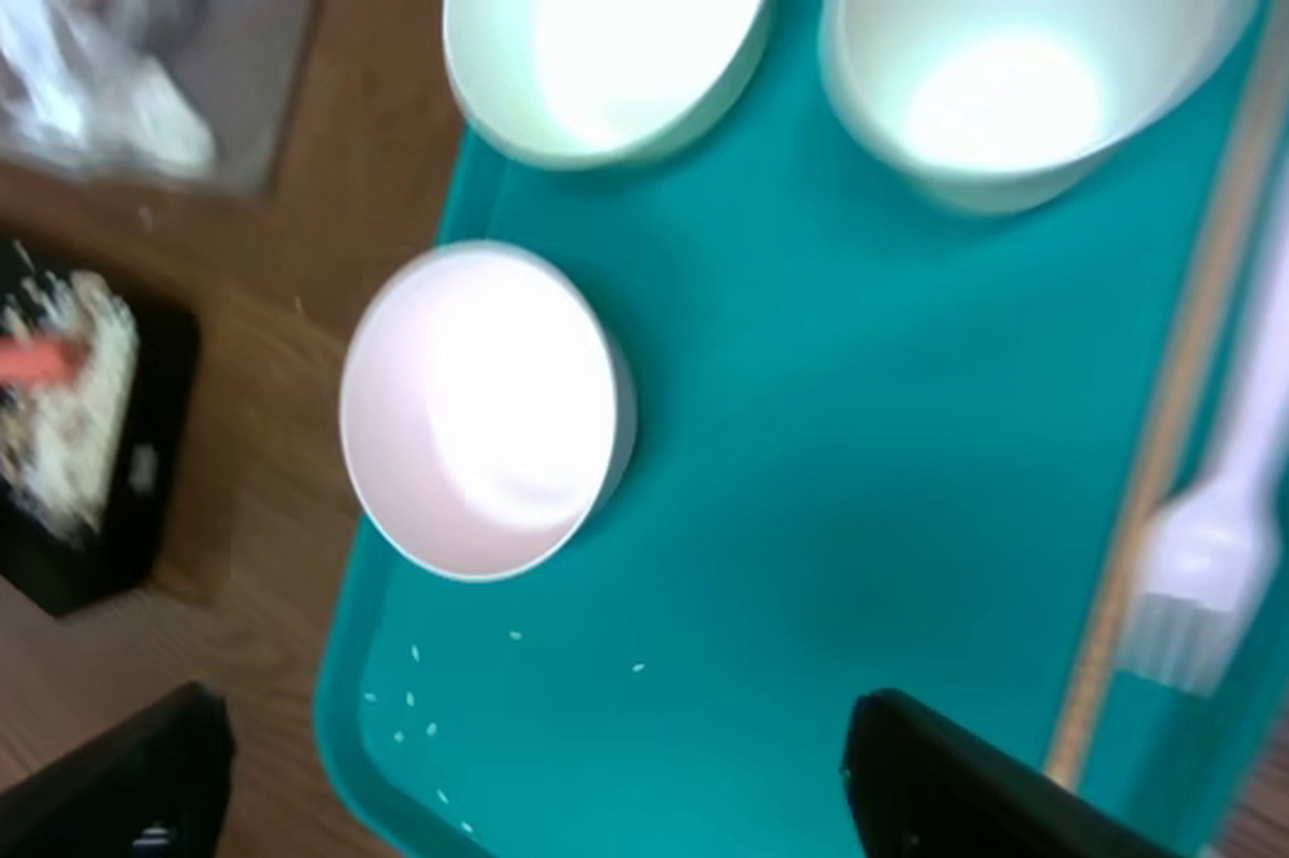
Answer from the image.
Tapping the teal tray at (895,354) on its right edge sends it which way, toward the centre or away from the centre of the image?
toward the centre
If air were blown at the teal tray at (895,354) from the photo's middle outward, which way would the teal tray at (895,354) be pushed, right or left?
right
